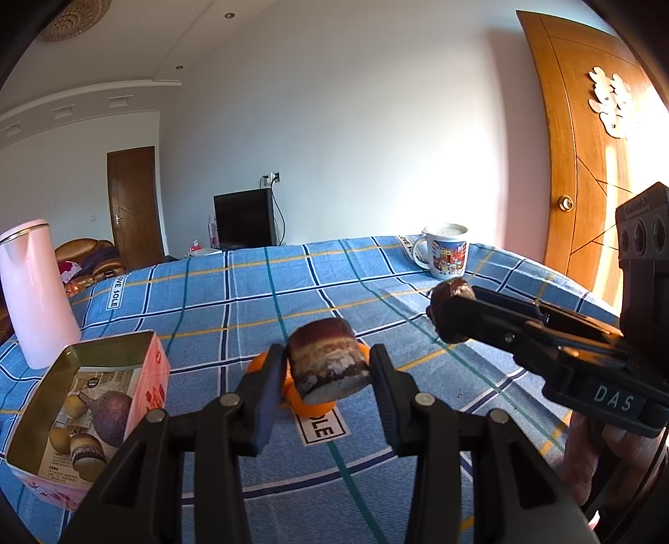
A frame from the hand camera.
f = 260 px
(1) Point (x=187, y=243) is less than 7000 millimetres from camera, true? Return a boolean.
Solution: True
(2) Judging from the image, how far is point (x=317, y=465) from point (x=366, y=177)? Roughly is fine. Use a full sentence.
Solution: Measured in 3D, the distance from point (x=317, y=465) to point (x=366, y=177) is 1374 millimetres.
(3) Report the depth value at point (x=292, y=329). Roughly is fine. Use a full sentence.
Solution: The distance from the camera to point (x=292, y=329) is 322 millimetres.
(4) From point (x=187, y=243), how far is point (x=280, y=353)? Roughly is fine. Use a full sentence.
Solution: Measured in 3D, the distance from point (x=187, y=243) to point (x=280, y=353) is 3602 millimetres.
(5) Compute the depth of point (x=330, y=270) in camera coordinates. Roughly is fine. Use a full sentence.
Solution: The camera depth at point (x=330, y=270) is 474 millimetres.
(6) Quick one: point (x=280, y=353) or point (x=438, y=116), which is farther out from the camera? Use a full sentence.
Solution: Out of point (x=438, y=116) and point (x=280, y=353), the one further from the camera is point (x=438, y=116).
